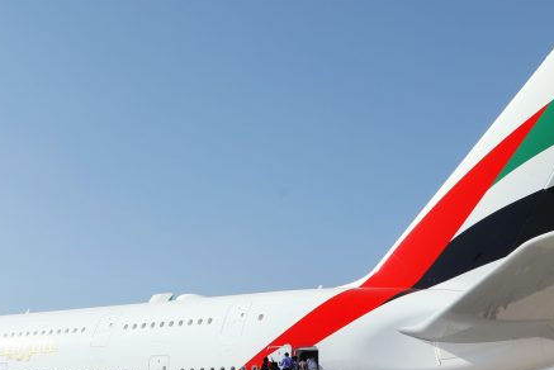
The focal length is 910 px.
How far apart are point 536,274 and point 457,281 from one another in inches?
141

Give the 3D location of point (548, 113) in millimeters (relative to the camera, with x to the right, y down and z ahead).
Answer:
(5150, -1351, 17301)

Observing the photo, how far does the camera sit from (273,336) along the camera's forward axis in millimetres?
18977

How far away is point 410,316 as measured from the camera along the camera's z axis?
17860 mm

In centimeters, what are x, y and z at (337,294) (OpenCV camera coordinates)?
(127, 229, 1887)

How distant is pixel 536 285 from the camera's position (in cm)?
1478

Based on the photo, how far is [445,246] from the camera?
1825 cm

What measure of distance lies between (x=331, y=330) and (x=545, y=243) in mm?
6178

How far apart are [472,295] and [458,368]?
94.4 inches

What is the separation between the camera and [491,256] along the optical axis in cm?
1776

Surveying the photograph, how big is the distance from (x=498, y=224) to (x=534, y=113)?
2.24 metres

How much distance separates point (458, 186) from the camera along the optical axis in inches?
716

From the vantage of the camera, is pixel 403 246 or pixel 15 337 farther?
pixel 15 337

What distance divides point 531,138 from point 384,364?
205 inches

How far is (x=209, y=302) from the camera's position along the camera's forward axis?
2076cm

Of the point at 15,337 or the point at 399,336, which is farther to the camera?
the point at 15,337

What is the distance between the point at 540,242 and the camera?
13.3 m

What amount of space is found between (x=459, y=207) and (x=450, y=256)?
39.6 inches

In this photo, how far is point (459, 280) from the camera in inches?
709

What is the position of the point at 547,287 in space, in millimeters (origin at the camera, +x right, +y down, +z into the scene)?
(4402, 1668, 14806)
